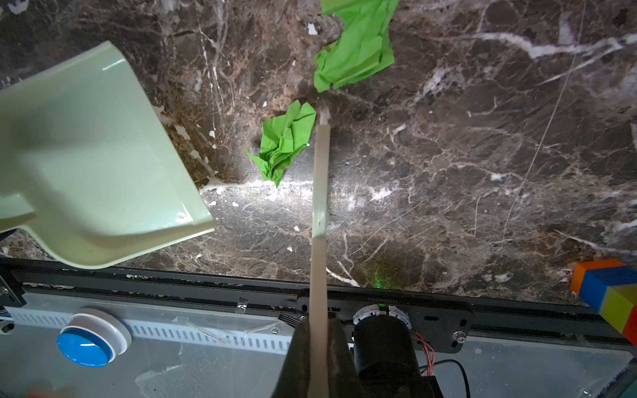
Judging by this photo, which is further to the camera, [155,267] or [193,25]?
[155,267]

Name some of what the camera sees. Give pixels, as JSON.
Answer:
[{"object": "coloured cube", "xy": [610, 296]}, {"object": "pale brush", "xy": [318, 207]}]

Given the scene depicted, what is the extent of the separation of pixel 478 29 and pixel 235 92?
18.2 centimetres

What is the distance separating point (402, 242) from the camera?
0.227 meters

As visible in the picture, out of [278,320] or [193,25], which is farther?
[278,320]

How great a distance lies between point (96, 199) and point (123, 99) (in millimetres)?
90

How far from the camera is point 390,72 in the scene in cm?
16.8

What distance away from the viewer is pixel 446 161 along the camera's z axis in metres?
0.189

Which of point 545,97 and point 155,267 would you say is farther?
point 155,267

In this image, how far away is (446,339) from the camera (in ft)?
0.863

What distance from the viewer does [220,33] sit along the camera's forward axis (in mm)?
169

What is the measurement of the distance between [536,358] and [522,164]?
0.241m

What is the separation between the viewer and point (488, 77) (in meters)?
0.162

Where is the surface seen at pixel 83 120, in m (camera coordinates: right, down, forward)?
(-0.176, -0.061, 0.169)

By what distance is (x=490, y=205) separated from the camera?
0.659 ft

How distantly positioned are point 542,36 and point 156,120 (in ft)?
0.909

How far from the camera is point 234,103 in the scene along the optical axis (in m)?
0.189

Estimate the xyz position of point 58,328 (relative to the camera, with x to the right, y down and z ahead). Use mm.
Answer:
(-411, 180, 355)
